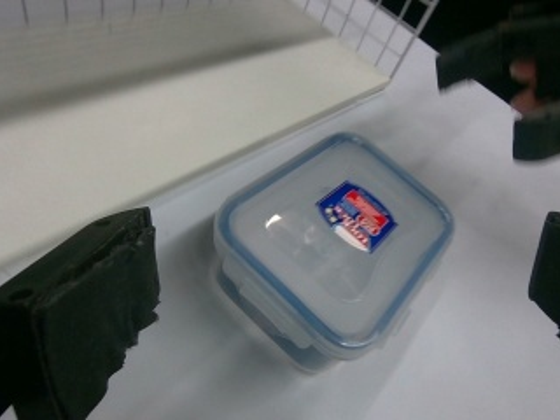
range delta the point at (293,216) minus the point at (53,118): -0.040 m
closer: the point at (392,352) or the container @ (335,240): The container @ (335,240)
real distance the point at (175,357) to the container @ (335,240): 0.090 m
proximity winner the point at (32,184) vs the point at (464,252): The point at (32,184)
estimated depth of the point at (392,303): 0.168 m
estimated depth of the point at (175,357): 0.176 m
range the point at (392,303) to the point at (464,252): 0.137 m
